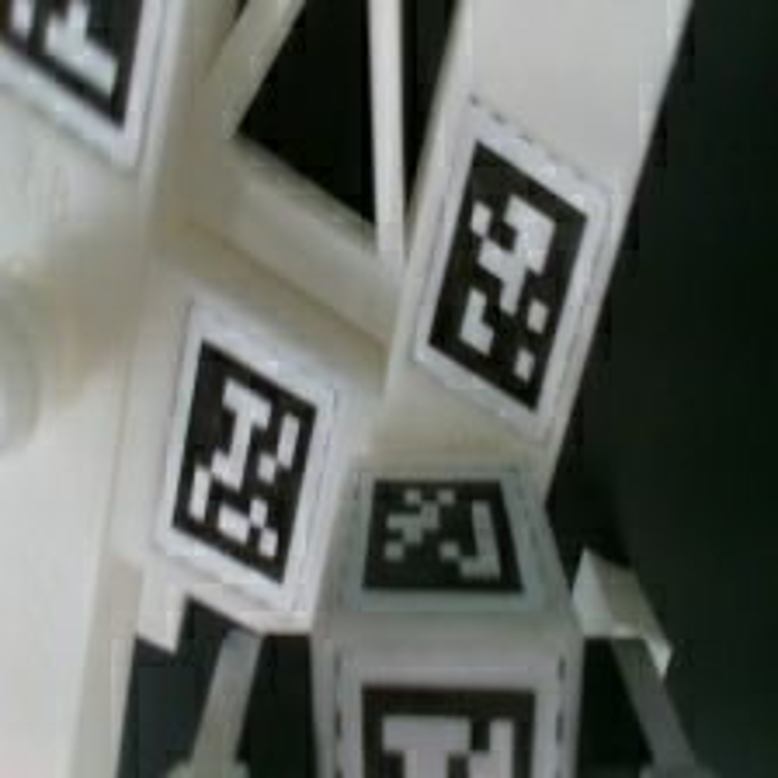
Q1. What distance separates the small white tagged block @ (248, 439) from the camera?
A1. 0.09 m

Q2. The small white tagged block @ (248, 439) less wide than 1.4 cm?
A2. No

